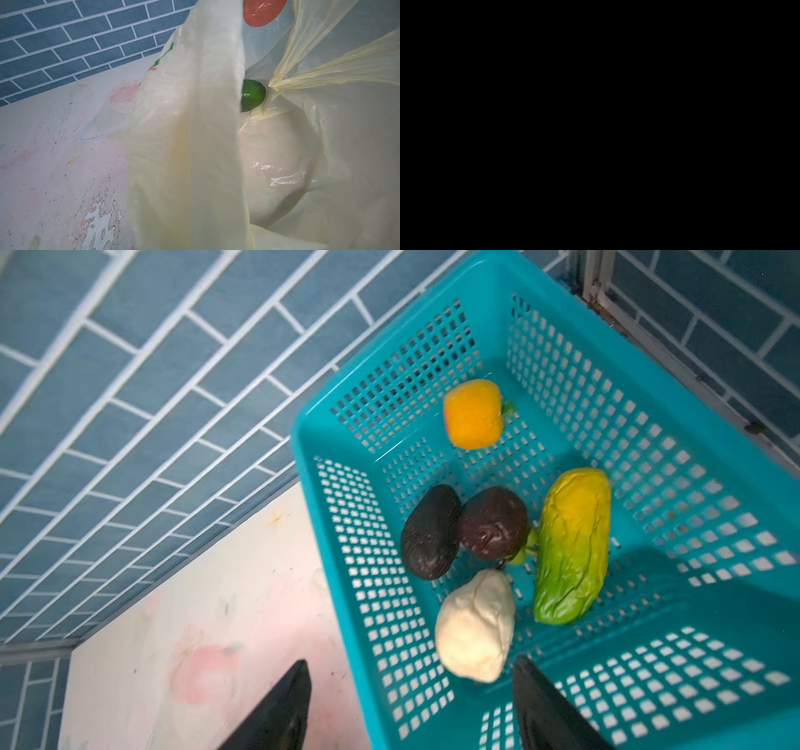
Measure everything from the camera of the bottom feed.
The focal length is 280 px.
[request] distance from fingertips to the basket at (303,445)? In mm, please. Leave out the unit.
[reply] 260
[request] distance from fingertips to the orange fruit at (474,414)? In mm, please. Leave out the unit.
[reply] 229
